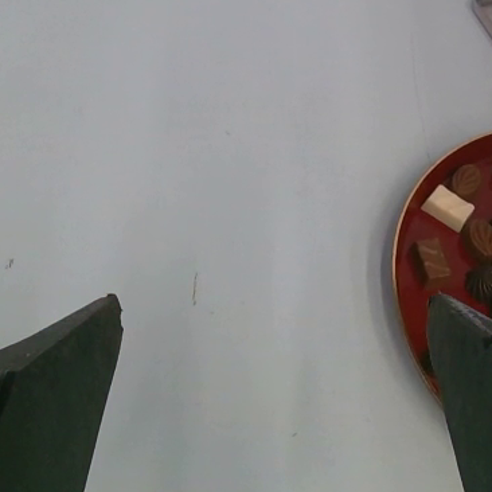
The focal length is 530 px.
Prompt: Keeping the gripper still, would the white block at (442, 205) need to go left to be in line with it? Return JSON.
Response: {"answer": true}

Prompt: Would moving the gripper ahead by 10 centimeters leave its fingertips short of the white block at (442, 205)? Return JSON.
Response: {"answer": true}

